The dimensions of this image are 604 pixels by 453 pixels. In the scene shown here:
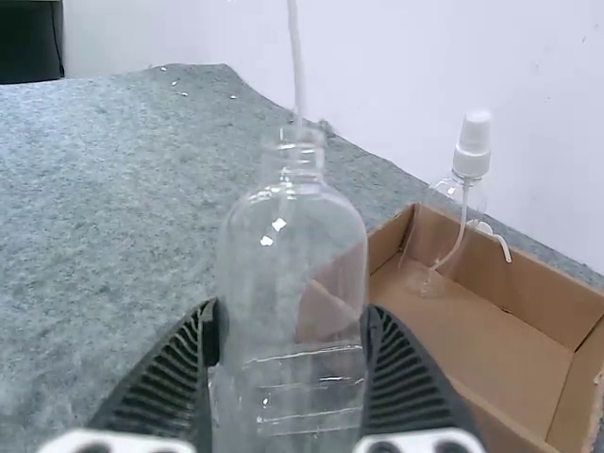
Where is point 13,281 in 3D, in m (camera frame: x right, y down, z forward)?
(-0.203, 0.037, 0.291)

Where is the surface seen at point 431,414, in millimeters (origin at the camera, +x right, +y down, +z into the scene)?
(24, 37, 84)

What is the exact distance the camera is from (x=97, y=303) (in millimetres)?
290

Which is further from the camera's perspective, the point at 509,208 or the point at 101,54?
the point at 101,54

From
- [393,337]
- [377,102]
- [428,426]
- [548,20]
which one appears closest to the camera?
[428,426]

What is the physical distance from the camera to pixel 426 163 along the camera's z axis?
0.548m

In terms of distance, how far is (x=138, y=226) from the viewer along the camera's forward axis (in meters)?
0.361

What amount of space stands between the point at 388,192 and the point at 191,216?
235mm

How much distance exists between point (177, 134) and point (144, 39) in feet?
1.675

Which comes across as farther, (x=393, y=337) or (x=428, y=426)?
(x=393, y=337)

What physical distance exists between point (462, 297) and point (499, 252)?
0.052 metres

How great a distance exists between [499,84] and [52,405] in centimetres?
48.2

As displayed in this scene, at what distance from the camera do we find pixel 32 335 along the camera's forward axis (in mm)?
261

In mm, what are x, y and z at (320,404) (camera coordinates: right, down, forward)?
(3, 52, 125)

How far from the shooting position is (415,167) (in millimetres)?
558

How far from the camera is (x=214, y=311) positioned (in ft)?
0.415

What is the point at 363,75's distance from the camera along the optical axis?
1.861 ft

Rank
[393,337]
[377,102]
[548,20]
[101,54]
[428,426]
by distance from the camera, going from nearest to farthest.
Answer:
1. [428,426]
2. [393,337]
3. [548,20]
4. [377,102]
5. [101,54]

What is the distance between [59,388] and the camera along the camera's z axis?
0.769 ft

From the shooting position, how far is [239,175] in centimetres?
46.1

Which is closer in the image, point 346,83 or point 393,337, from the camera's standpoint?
point 393,337

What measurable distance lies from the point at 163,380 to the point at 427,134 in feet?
1.631

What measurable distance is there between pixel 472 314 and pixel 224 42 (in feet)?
1.997
